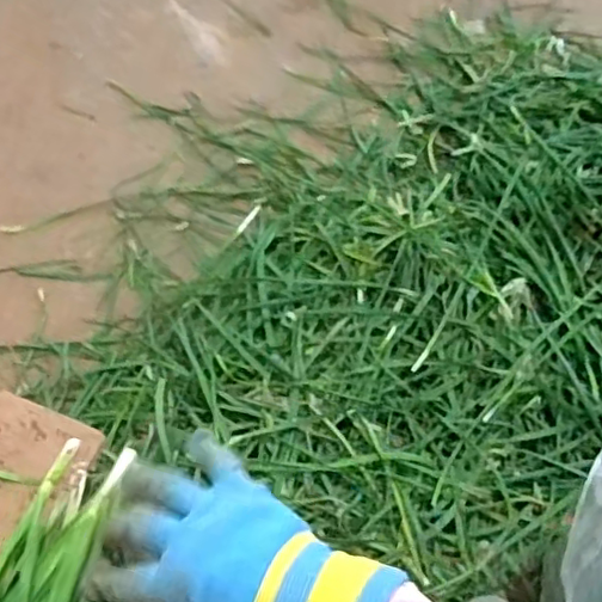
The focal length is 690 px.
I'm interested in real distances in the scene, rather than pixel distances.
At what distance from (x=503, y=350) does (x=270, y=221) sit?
15.26 inches

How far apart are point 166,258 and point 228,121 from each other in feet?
1.035

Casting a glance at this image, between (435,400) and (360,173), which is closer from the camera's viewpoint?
(435,400)

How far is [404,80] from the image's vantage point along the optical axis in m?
1.317

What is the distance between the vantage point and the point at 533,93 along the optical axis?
4.163 feet

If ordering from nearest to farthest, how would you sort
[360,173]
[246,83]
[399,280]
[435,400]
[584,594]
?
[584,594]
[435,400]
[399,280]
[360,173]
[246,83]

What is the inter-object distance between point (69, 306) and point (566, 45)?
3.258 ft

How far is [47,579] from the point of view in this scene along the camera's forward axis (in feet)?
1.204

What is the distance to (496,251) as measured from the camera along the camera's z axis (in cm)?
103.0

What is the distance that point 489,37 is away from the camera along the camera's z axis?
1.396 meters

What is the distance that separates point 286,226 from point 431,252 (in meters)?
0.217

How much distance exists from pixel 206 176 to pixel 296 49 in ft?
1.119

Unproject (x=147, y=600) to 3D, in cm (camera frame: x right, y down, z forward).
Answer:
(-7.8, 15.1, 32.6)

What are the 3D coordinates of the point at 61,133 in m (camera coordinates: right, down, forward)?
(-0.421, -0.287, 1.242)

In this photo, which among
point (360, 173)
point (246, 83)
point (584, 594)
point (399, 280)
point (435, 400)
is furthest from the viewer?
point (246, 83)

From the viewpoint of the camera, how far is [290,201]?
3.706 ft

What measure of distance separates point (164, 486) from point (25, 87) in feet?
3.710

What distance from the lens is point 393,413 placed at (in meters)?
0.911

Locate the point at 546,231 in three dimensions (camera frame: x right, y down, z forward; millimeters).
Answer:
(344, -92, 1039)

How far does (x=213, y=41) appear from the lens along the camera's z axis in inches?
54.99

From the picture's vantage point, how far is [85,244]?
1106mm

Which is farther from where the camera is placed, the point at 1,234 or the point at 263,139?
the point at 263,139

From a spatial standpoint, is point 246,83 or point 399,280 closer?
point 399,280
